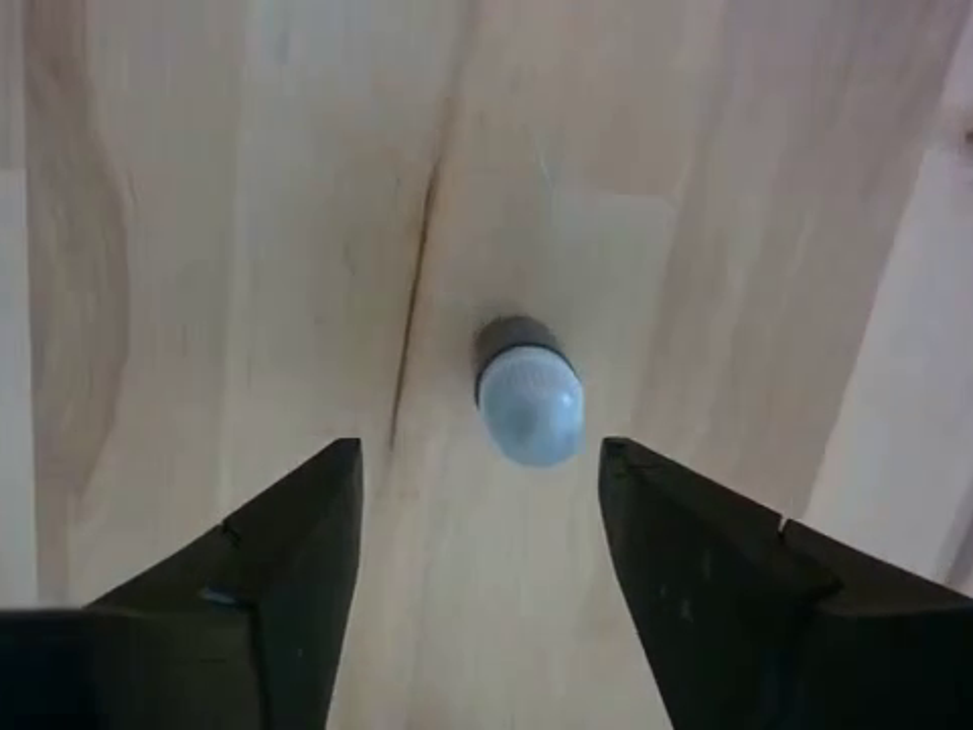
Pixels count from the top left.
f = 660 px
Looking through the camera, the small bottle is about 105 millimeters away.
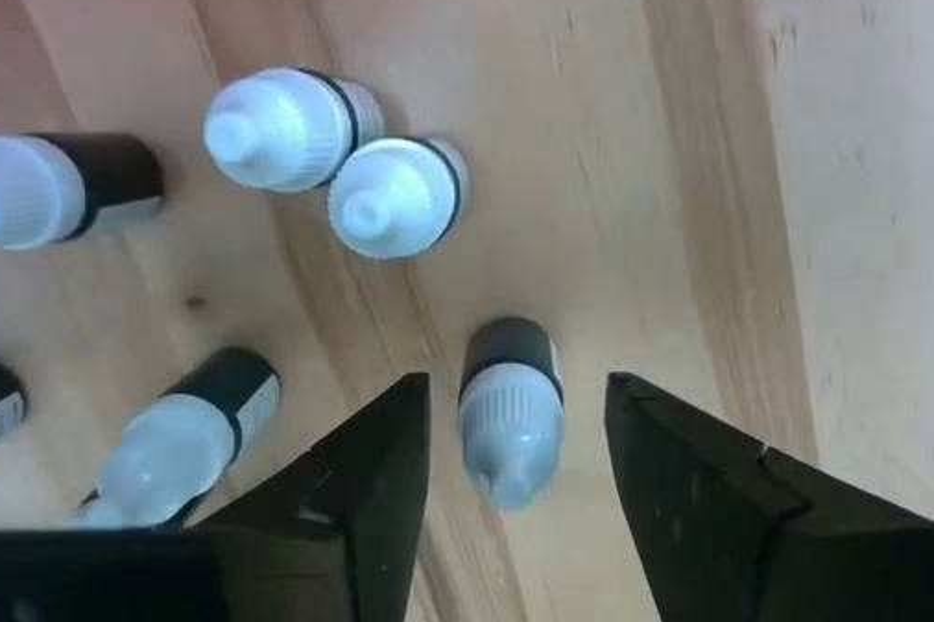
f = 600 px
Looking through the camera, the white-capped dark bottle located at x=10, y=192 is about 86 millimeters away.
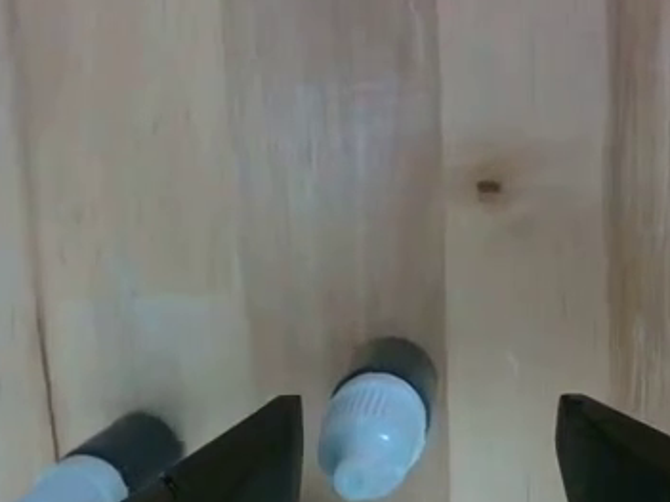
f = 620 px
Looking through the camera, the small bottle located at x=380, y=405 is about 104 millimeters away.
